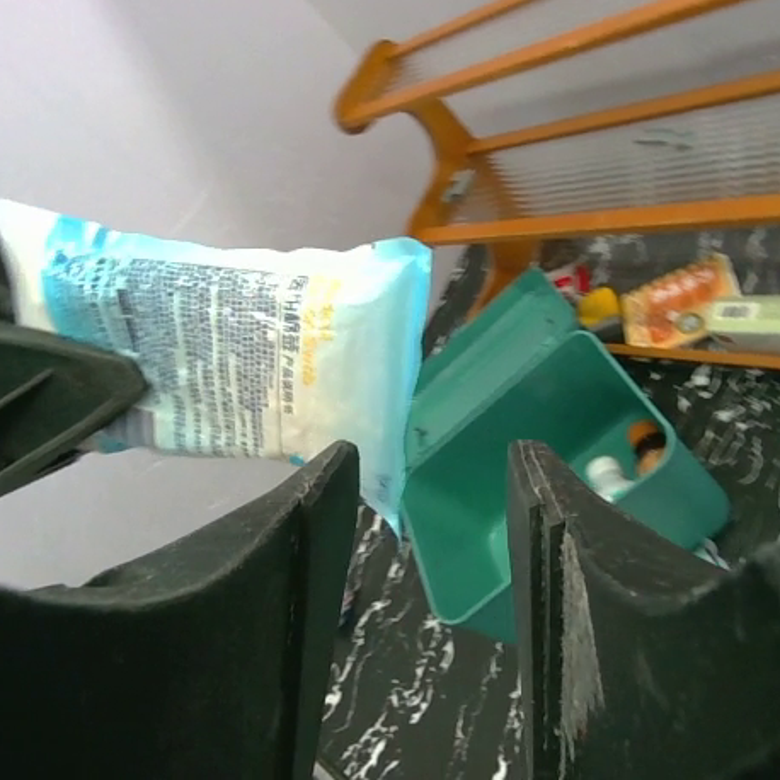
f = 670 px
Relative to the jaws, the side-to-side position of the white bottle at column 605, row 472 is 12.6 centimeters to the right.
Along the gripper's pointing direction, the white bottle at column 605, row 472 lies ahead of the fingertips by 21.0 centimeters.
